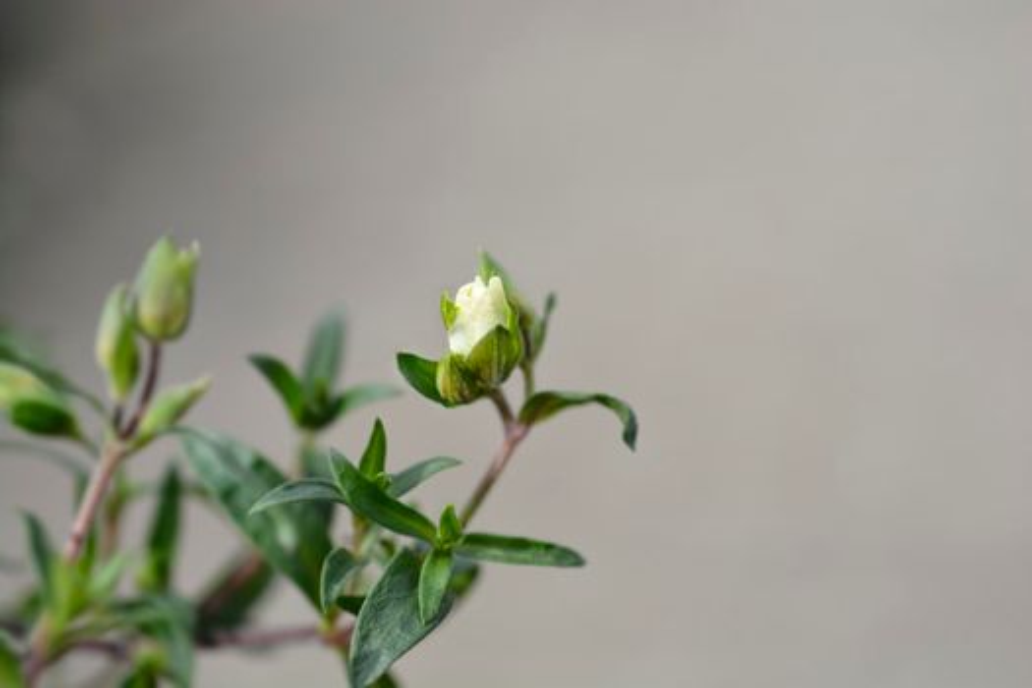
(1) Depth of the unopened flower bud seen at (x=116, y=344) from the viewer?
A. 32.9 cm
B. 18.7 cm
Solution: B
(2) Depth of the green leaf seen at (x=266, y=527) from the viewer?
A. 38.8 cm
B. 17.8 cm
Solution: B
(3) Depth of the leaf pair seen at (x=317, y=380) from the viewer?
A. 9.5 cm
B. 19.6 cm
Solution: B
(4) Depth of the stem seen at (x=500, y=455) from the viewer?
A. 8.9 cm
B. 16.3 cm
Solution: B
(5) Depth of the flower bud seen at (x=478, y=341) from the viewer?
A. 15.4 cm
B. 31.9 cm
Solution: A
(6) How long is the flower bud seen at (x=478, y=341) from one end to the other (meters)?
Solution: 0.010 m
